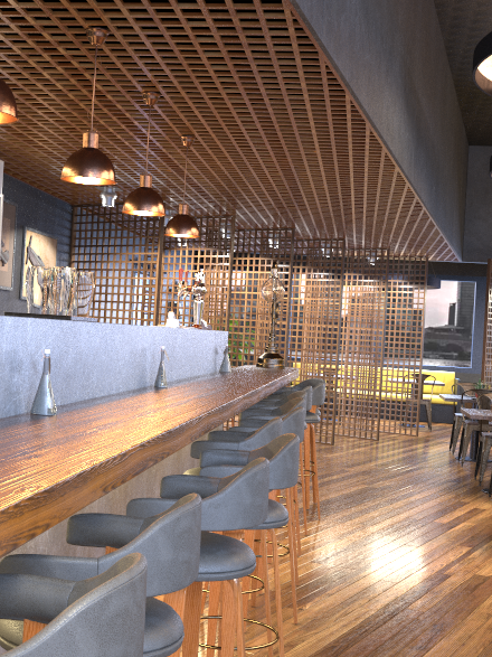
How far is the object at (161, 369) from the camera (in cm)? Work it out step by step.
Edge pixels: (160, 347), (160, 389)
Real size: about 21.2 cm
Size in pixels = 389 - 347 = 42 px
Focal length: about 990 px
Distance = focal length * real size / size in pixels = 990 * 21.2 / 42 = 499.7 cm
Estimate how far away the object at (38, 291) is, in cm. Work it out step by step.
Edge pixels: (40, 266), (34, 312)
Real size: about 18.4 cm
Size in pixels = sqrt((40 - 34)^2 + (312 - 266)^2) = 46 px
Distance = focal length * real size / size in pixels = 990 * 18.4 / 46 = 396.0 cm
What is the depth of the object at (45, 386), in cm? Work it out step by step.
Edge pixels: (44, 350), (44, 416)
Real size: about 20.7 cm
Size in pixels = 416 - 350 = 66 px
Distance = focal length * real size / size in pixels = 990 * 20.7 / 66 = 310.5 cm
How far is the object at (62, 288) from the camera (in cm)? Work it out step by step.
Edge pixels: (63, 266), (62, 315)
Real size: about 19.2 cm
Size in pixels = sqrt((63 - 62)^2 + (315 - 266)^2) = 49 px
Distance = focal length * real size / size in pixels = 990 * 19.2 / 49 = 387.9 cm
